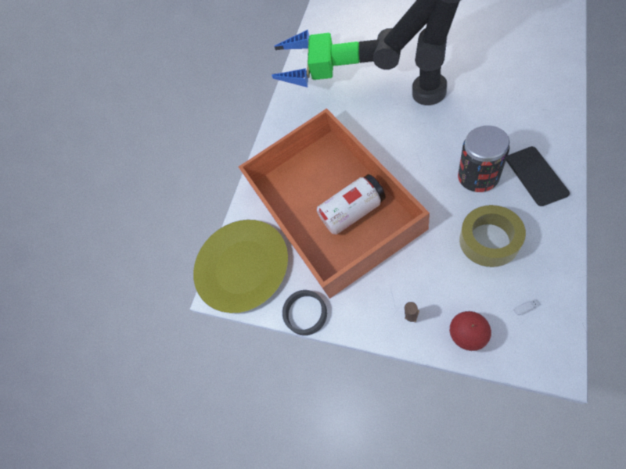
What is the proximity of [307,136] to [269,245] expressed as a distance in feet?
0.977

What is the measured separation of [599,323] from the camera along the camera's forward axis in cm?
150.5

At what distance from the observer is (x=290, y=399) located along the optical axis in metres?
1.637

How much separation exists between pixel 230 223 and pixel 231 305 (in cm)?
20.1

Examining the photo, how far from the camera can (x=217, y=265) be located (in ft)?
3.059

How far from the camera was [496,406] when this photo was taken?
1.462 m

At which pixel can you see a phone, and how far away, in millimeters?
(537, 176), 844 millimeters

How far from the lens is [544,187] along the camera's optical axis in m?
0.830

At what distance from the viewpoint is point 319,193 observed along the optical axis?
37.66 inches

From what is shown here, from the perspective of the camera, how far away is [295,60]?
118.6 cm

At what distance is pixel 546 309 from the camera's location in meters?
0.736

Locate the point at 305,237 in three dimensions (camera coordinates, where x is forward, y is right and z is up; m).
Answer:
(0.913, -0.017, -0.006)

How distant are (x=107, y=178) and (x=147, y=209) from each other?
0.423m

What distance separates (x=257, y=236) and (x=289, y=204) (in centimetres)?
11.0

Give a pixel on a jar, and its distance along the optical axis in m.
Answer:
(483, 158), 0.762 m

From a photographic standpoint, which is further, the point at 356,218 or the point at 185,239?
the point at 185,239

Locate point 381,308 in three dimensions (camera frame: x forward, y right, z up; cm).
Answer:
(80.5, 13.9, -15.0)

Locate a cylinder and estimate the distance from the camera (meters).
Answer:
(411,311), 0.720 meters

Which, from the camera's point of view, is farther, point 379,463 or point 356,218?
point 379,463

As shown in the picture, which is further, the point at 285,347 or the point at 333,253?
the point at 285,347

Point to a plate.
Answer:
(240, 266)
